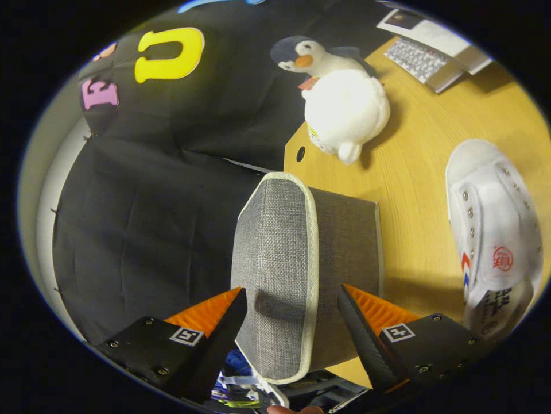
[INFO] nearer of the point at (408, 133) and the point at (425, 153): the point at (425, 153)
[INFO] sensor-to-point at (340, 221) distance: 20.4 centimetres
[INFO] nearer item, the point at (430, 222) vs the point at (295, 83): the point at (430, 222)
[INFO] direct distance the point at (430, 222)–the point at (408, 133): 14.8 centimetres
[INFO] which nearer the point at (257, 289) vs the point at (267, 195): the point at (257, 289)
